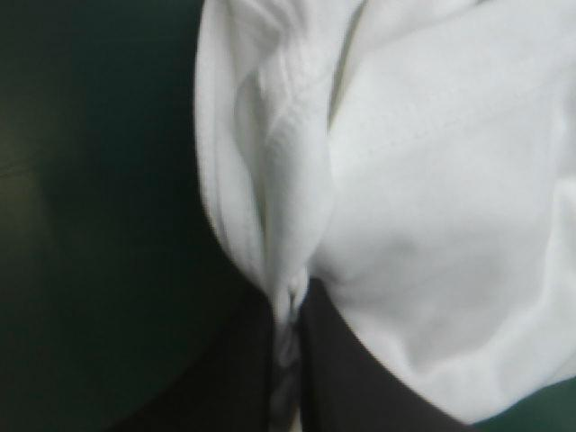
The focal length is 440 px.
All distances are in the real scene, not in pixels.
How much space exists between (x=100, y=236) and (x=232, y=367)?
0.077m

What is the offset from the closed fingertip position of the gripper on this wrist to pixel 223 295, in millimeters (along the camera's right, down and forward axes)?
(-22, 3, 31)

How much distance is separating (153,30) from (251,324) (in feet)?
0.260

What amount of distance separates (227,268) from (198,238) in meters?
0.015

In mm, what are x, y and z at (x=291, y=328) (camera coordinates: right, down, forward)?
(2, 31, 104)

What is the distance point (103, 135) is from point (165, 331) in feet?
0.226

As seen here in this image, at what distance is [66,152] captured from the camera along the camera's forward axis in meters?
0.124

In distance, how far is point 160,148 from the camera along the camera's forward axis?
12.8 cm

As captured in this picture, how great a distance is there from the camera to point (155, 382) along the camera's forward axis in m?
0.157

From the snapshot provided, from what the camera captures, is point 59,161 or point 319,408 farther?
point 59,161

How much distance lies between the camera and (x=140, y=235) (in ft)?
0.450

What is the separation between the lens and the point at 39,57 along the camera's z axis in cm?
11.4

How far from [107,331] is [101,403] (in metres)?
0.029

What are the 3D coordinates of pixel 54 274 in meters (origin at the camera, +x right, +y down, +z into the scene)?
(-0.069, 0.024, 0.136)

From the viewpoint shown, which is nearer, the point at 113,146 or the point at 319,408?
the point at 319,408

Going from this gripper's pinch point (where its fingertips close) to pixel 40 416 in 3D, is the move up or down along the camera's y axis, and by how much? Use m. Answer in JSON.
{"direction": "down", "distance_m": 0.043}

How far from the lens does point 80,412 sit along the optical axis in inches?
6.03

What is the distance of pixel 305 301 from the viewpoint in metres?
0.101

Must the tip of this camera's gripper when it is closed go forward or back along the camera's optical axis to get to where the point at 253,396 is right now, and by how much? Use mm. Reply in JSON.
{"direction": "back", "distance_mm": 53}

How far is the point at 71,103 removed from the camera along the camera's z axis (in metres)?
0.120

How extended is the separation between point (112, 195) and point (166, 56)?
43mm

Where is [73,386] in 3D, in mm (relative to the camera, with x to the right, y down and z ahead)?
(-70, 64, 150)

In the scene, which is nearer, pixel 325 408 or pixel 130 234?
pixel 325 408

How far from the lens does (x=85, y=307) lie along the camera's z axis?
0.142 m

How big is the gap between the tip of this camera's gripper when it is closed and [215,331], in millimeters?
46
